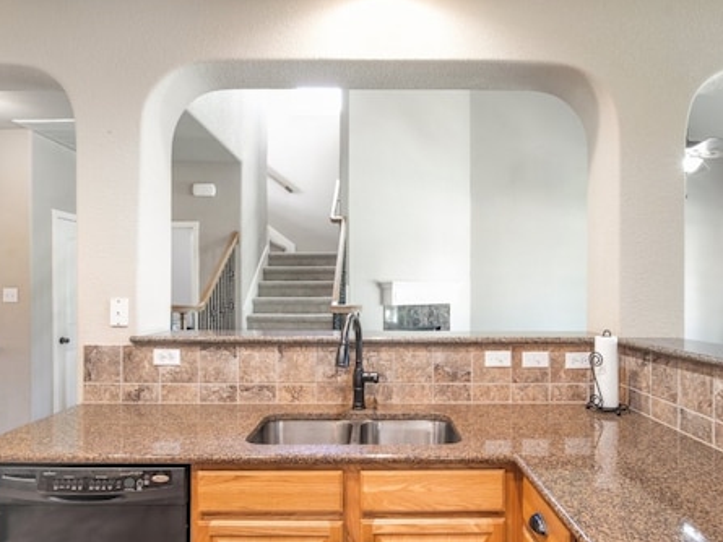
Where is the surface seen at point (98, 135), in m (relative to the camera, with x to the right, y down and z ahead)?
(-1.06, -0.54, 2.13)

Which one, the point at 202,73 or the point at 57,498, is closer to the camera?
the point at 57,498

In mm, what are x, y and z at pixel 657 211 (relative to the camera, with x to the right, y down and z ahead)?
(1195, -237, 2048)

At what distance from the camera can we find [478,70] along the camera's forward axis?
218cm

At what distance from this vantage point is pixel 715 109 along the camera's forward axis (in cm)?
491

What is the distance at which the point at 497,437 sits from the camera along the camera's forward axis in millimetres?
1569

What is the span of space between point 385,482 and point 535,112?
4.67m

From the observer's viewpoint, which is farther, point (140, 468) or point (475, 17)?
point (475, 17)

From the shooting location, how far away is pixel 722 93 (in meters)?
2.31

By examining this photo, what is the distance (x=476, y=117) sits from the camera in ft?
16.8

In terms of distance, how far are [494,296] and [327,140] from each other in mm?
4387

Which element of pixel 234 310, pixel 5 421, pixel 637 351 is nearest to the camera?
pixel 637 351

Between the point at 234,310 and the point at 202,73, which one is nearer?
the point at 202,73

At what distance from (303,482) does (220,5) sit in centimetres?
186

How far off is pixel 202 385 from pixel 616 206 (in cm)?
183

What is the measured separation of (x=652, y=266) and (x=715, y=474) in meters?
1.04

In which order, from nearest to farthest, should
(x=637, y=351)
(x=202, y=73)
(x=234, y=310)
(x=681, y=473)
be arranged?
1. (x=681, y=473)
2. (x=637, y=351)
3. (x=202, y=73)
4. (x=234, y=310)

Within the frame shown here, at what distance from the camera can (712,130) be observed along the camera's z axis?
17.4ft

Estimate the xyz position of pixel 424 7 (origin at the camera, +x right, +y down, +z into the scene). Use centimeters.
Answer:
(26, -106, 211)

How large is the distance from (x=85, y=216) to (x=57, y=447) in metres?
0.99

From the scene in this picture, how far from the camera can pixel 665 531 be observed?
91cm

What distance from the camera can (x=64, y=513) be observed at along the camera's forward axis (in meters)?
1.40

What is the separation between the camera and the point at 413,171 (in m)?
5.07
